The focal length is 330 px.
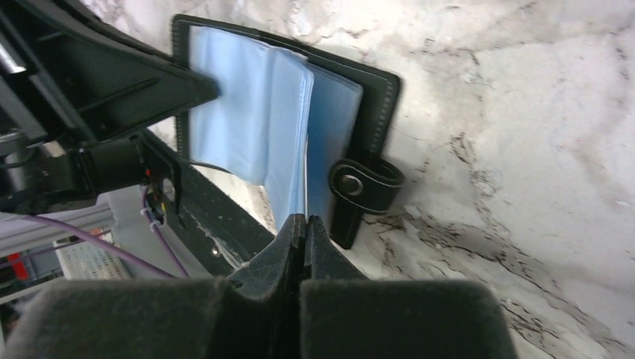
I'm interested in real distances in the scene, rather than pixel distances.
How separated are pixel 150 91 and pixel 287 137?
0.096 m

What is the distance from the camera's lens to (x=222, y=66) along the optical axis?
0.204 metres

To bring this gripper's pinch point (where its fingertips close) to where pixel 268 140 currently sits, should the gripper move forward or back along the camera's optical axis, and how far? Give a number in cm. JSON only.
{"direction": "forward", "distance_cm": 5.4}

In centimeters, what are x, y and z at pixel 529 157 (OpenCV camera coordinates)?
(7.8, -0.9, 12.0)

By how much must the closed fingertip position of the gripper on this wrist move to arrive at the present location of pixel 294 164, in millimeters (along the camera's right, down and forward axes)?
(-8, -28, 30)

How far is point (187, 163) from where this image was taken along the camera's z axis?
35.0cm

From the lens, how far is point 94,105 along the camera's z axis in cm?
19.4

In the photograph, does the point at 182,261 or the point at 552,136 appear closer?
the point at 552,136

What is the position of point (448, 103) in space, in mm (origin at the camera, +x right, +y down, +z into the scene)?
(54, -33, 136)

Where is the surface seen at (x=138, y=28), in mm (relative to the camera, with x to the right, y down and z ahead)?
(-194, -164, 345)

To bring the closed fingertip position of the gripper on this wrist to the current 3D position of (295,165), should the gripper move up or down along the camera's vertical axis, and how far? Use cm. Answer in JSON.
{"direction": "up", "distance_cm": 2.8}

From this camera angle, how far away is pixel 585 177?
0.360 feet

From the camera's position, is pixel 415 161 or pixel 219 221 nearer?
pixel 415 161

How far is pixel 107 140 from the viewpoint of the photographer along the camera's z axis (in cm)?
20.4

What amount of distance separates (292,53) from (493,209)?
0.127 m

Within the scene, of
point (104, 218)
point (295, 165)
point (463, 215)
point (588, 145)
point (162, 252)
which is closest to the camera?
point (588, 145)

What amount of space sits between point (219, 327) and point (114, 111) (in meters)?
0.214

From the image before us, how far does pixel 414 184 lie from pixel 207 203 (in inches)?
9.71

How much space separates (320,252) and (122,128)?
0.582ft

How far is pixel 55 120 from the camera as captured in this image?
0.625 ft

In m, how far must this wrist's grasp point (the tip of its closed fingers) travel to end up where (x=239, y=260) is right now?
0.193

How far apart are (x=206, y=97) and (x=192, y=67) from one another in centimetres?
2.2

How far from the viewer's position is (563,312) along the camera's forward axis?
126 millimetres

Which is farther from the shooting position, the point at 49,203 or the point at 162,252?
the point at 162,252

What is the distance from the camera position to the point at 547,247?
123mm

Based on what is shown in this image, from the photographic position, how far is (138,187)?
52.4cm

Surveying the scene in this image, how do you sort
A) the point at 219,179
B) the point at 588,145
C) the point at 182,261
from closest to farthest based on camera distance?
the point at 588,145, the point at 219,179, the point at 182,261
